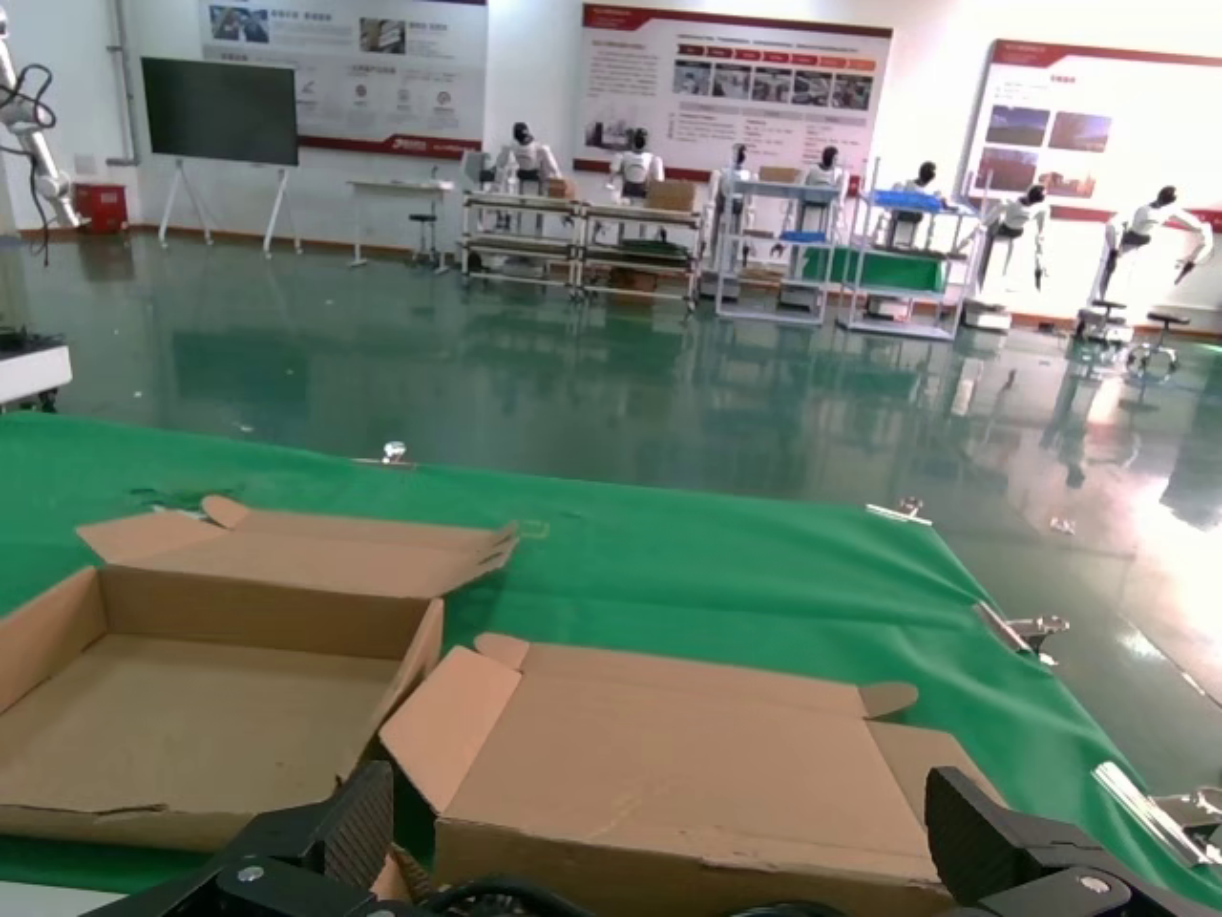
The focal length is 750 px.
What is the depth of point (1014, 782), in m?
0.45
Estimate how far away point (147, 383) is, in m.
3.34
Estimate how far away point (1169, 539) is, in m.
2.82
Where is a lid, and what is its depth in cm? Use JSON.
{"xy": [287, 549], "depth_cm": 63.0}
